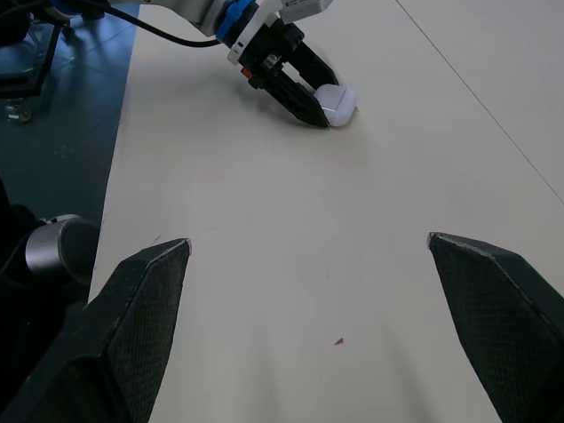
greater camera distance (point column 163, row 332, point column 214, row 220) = point column 214, row 220
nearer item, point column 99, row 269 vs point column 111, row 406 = point column 111, row 406
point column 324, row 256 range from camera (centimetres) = 26.9
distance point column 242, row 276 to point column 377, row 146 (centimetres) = 18.9
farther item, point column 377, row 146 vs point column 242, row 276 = point column 377, row 146
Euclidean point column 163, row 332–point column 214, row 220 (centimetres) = 21.1
